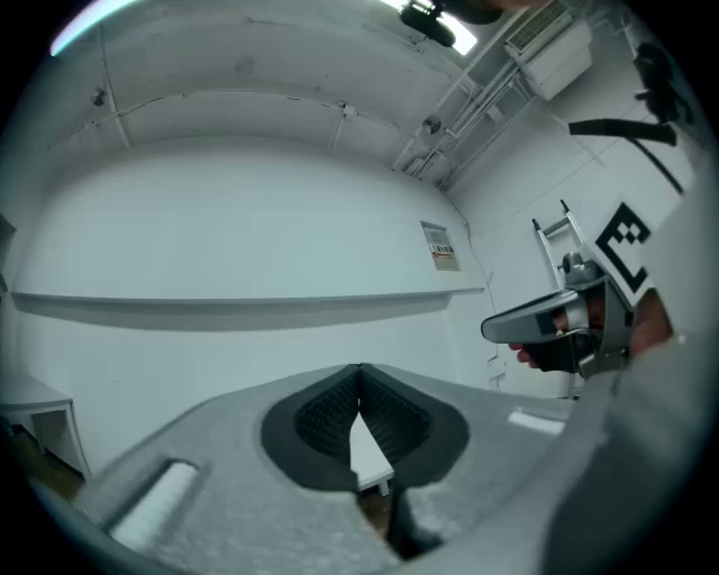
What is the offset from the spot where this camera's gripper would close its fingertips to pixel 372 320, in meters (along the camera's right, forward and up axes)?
(0.075, 1.075, -0.190)

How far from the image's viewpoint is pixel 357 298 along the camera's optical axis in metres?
1.118

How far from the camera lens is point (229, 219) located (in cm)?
86.9

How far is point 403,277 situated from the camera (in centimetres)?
125.4

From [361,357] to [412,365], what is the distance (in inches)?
17.48

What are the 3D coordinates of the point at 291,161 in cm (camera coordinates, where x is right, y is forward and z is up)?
(-59.8, 121.1, 108.7)

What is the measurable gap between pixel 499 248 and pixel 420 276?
1231 mm

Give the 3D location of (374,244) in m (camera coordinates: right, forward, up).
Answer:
(0.105, 1.247, 0.318)

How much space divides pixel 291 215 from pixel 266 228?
196mm

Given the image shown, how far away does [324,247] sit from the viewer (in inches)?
42.07

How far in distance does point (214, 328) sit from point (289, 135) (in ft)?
5.892

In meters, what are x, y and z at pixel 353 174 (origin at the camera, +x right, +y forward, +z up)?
(-0.070, 1.443, 1.068)

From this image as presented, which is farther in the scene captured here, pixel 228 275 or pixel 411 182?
pixel 411 182

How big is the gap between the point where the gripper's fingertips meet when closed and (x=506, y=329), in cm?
12.8

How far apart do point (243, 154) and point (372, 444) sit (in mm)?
2374

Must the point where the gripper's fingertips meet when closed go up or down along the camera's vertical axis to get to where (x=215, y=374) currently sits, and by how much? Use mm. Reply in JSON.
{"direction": "down", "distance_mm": 426}

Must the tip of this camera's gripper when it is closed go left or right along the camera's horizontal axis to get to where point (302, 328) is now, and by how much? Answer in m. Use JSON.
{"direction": "left", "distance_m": 0.357}

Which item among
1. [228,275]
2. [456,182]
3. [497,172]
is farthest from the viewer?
[456,182]

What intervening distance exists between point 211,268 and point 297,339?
63.4 cm

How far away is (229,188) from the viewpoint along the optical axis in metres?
0.924

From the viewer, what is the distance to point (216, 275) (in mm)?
756

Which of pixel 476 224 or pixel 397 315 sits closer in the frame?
pixel 397 315

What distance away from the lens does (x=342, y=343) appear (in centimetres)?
104.7

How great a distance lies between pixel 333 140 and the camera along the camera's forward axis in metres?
1.360

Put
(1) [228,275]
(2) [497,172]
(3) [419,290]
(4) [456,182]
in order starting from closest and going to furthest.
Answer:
(1) [228,275], (3) [419,290], (2) [497,172], (4) [456,182]

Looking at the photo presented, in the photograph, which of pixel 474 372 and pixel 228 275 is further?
pixel 474 372

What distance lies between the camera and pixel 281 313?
0.953 m
